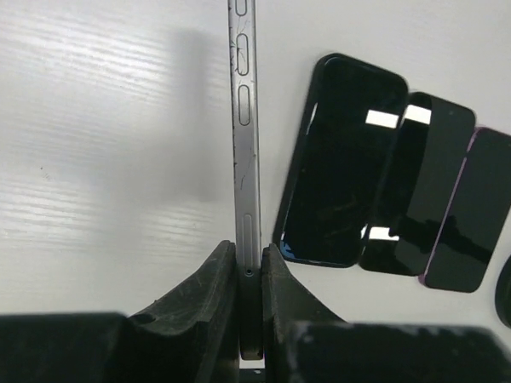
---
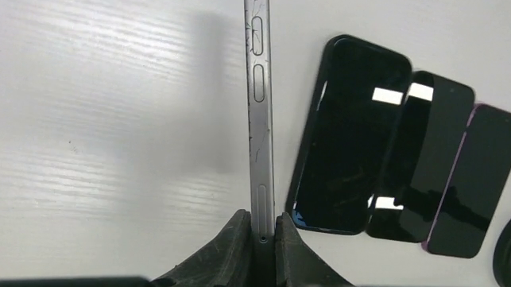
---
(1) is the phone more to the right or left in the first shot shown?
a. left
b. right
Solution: b
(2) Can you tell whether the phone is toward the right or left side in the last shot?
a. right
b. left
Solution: a
